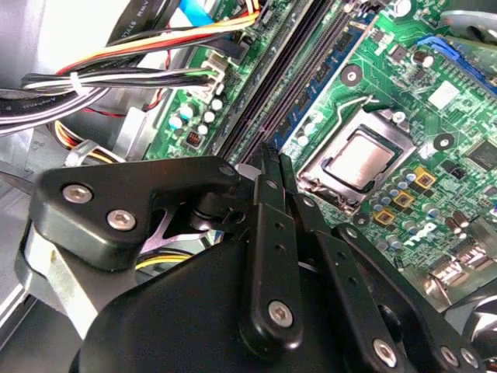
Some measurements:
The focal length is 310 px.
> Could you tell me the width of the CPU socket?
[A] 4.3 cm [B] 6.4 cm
[B]
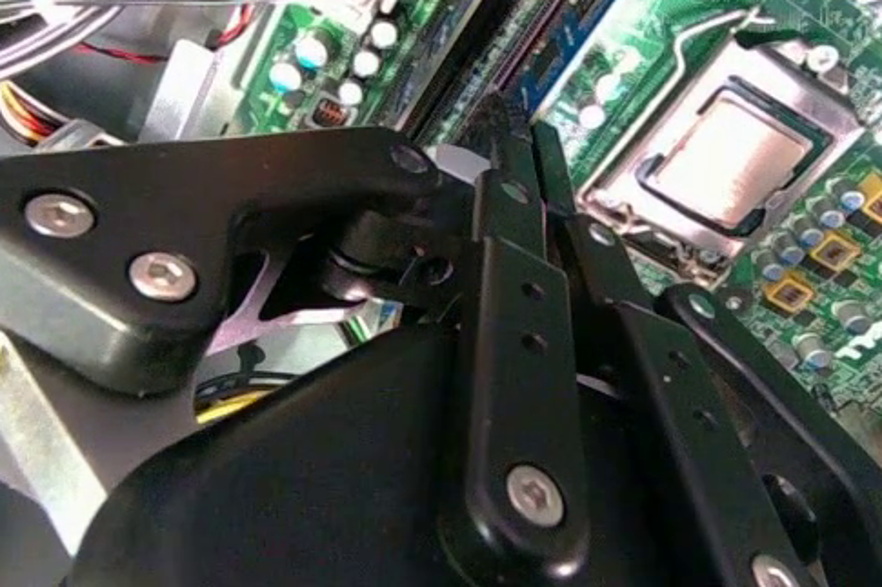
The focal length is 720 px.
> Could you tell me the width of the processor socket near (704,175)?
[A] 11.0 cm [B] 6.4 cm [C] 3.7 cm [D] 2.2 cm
[B]
